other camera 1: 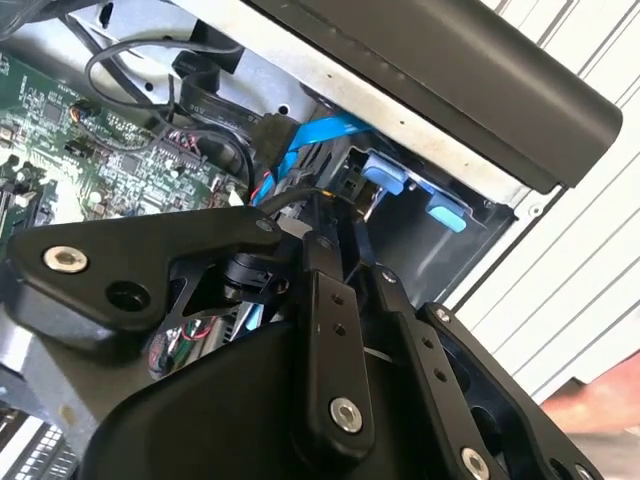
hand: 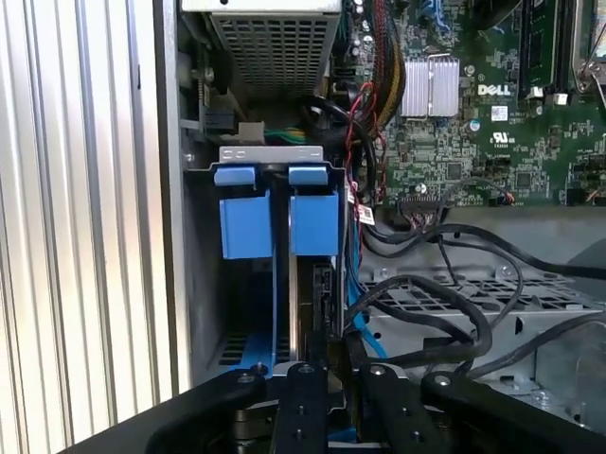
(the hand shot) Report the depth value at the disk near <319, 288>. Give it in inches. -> 6.7
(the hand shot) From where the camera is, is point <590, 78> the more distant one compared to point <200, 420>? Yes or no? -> Yes
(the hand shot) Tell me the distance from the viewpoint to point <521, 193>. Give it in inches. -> 12.0
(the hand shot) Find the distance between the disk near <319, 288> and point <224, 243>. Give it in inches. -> 1.8
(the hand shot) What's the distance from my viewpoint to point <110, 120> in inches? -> 11.9
